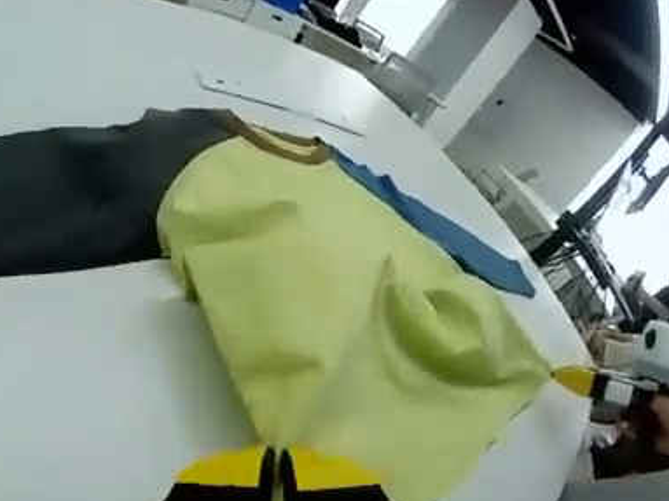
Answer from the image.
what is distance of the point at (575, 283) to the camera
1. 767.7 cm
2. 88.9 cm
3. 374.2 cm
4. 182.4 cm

4

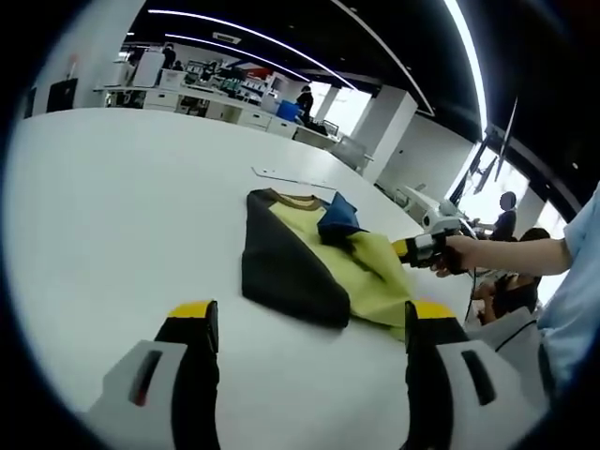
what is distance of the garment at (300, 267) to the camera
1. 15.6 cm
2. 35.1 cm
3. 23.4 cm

3

